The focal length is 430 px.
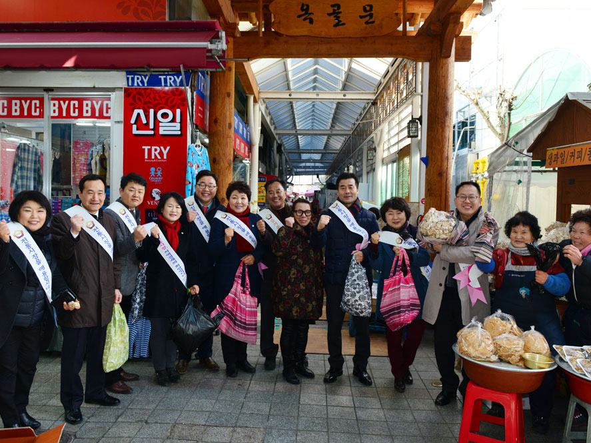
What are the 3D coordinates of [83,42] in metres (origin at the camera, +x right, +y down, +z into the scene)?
(-2.13, -1.79, 4.32)

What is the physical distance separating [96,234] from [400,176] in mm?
9808

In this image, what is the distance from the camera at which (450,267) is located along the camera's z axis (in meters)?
3.82

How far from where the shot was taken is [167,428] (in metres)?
3.34

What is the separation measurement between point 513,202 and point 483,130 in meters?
10.4

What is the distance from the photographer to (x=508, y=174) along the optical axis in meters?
6.26

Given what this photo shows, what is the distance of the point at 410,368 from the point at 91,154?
16.4 ft

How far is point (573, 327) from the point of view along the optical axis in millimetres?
3408

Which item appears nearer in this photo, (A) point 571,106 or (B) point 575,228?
(B) point 575,228

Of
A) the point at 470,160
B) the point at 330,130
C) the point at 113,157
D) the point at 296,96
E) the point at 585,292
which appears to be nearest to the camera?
the point at 585,292

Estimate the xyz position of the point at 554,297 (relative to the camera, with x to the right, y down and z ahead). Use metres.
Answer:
(2.13, 0.62, 3.51)

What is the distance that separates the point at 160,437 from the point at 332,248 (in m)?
2.15

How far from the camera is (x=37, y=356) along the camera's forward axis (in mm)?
3285

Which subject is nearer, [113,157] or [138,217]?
[138,217]

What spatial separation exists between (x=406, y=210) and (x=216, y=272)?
2.00 metres

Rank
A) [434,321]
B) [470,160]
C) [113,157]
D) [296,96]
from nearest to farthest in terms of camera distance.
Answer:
[434,321] < [113,157] < [296,96] < [470,160]

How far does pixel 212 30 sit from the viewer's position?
4.46m

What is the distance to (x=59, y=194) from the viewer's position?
609cm

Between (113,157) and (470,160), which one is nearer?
(113,157)

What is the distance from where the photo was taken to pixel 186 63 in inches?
169

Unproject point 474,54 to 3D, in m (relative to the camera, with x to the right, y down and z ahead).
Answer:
(7.67, -7.19, 18.38)

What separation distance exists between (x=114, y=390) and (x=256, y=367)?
1.43 meters

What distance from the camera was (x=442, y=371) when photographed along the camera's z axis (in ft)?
12.9
